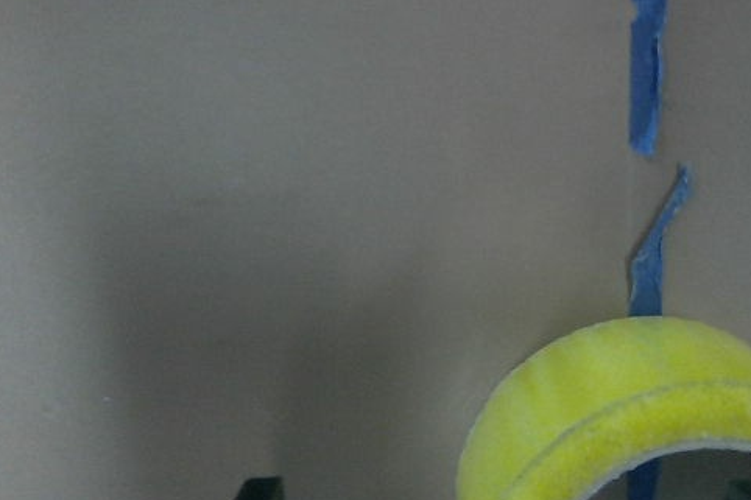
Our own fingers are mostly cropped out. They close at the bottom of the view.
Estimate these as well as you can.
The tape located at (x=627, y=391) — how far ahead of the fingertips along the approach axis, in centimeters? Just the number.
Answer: 1.5
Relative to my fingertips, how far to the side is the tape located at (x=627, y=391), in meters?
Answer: right 0.032
